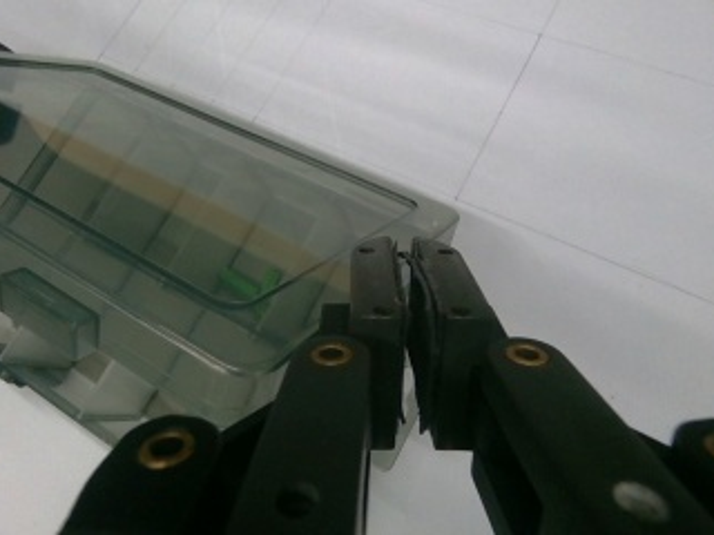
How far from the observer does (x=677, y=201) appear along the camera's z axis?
0.214 metres

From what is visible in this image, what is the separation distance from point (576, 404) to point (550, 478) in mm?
12

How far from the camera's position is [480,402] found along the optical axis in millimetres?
76

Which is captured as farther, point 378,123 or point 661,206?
point 378,123

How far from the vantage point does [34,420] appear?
0.240 m

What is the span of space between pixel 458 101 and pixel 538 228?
0.259 ft

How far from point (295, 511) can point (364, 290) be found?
4.5cm

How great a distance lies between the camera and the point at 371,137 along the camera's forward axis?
0.251 metres

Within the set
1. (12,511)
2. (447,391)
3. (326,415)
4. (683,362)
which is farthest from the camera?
(12,511)

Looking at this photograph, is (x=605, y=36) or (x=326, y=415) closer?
(x=326, y=415)

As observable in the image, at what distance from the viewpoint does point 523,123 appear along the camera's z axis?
0.783 feet

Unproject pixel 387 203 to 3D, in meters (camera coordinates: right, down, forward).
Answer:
(0.015, -0.031, 0.234)

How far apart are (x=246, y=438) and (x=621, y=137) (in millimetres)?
231

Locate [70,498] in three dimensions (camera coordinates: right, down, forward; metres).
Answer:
(-0.133, 0.108, 0.226)

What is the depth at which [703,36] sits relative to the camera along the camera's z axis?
234 mm

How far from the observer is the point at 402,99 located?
0.837 feet

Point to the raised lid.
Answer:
[146, 181]

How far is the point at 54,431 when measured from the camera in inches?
9.31
